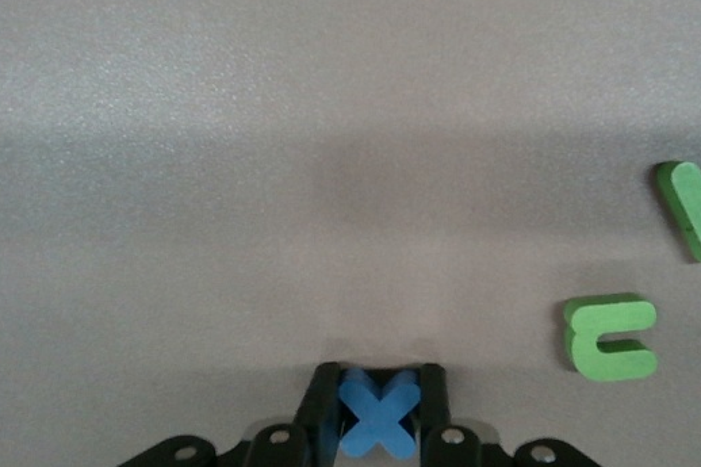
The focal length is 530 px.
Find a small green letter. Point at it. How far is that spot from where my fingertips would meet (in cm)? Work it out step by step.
Where the fingertips would meet: at (378, 416), depth ≈ 16.4 cm
Small green letter: at (619, 313), depth ≈ 14.5 cm
Forward = object depth - fingertip depth = 14.5 - 16.4 = -1.9 cm
Right of the fingertips ≈ 6.8 cm
Down from the fingertips ≈ -3.6 cm
Straight-line distance = sqrt(forward^2 + right^2 + down^2) = sqrt((-1.9)^2 + 6.8^2 + (-3.6)^2) = 7.9 cm
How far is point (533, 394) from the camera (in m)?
0.157
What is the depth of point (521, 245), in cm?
15.0
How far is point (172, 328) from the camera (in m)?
0.153
